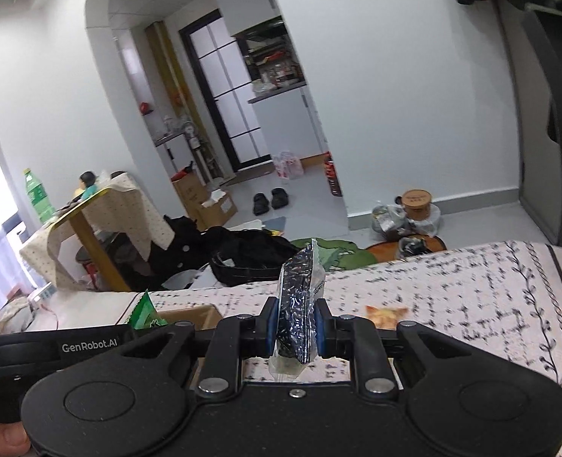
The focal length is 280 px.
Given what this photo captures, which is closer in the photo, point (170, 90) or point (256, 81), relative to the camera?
point (256, 81)

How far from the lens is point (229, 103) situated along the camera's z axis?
2.91 metres

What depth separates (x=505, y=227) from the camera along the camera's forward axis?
944mm

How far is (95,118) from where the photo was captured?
4.561 ft

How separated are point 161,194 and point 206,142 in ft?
5.01

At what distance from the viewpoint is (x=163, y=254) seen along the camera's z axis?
142.3 cm

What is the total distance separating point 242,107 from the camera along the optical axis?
290.1cm

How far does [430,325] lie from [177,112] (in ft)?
11.00

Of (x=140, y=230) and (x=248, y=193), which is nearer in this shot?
(x=140, y=230)

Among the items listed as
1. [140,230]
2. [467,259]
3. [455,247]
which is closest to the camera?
[467,259]

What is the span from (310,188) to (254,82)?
4.391 ft

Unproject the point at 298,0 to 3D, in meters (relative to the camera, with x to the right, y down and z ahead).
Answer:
(0.055, -0.952, 0.890)

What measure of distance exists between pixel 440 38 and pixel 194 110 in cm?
277.8

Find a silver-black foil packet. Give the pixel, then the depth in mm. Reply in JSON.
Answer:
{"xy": [299, 301], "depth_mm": 124}

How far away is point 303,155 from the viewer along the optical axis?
2499 millimetres

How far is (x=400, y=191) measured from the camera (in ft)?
4.04

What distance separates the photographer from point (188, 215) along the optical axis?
6.437 feet

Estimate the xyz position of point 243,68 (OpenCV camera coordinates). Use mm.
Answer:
(-418, -1707, 2650)
